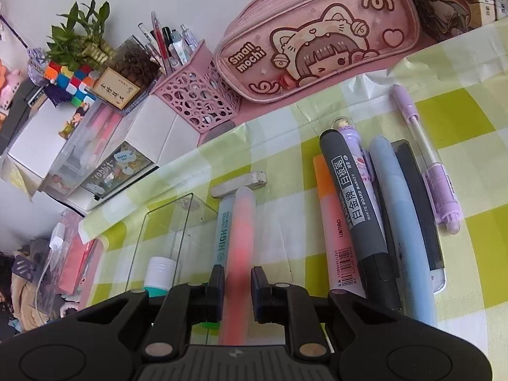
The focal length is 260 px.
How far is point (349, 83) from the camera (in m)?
0.201
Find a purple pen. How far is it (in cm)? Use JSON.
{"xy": [427, 157], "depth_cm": 13.4}
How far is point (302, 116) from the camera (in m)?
0.231
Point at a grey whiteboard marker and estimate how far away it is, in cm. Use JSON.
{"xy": [357, 206], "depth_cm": 13.2}
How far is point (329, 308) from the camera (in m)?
0.082
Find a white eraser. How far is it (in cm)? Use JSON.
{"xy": [239, 184], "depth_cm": 21.8}
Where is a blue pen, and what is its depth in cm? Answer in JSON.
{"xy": [398, 220], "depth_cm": 12.0}
